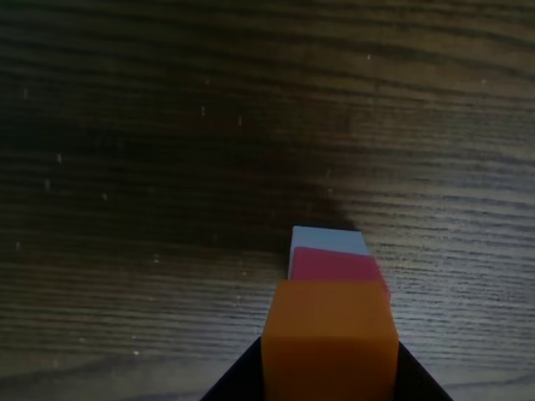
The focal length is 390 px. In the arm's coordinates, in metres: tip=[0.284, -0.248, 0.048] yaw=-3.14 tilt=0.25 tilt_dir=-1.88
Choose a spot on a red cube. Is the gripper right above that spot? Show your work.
Red cube: at (335, 267)
Spot straight below the gripper: (325, 361)
Error right in the picture ≈ 0.003 m
Error up in the picture ≈ 0.017 m
Picture right, in the arm's axes = (cos(yaw), sin(yaw)) = (cos(-3.14), sin(-3.14)) = (-1.000, -0.002)
Picture up, in the arm's axes = (-sin(yaw), cos(yaw)) = (0.002, -1.000)
Move = error right × picture right + error up × picture up = 0.003 × (-1.000, -0.002) + 0.017 × (0.002, -1.000) = (-0.003, -0.017) m
Goal = tip + move = (0.284, -0.248) + (-0.003, -0.017) = (0.281, -0.265) m
Distance to move = √((-0.003)² + (-0.017)²) = 0.017 m
Lined up (within 0.02 m)? 0.017 < 0.02, so yes
